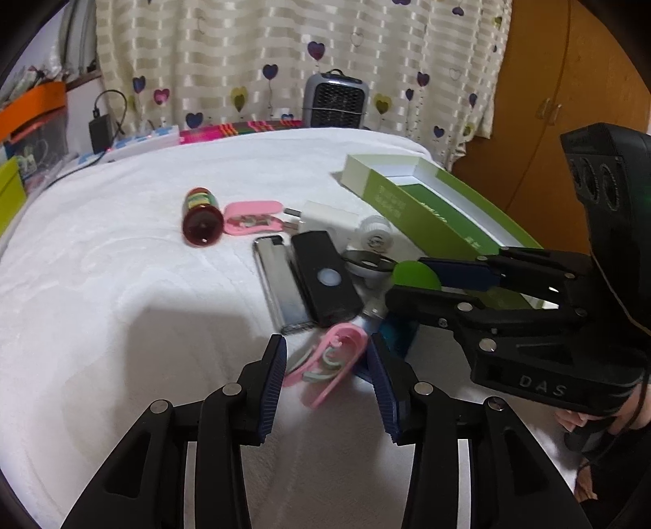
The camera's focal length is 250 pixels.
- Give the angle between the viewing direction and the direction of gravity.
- 45°.
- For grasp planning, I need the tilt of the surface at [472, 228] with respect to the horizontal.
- 2°.
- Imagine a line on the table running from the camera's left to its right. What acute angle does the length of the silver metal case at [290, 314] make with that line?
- 69°.
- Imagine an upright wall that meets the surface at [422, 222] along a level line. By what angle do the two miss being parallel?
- 1°.
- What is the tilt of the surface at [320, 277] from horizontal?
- 5°.
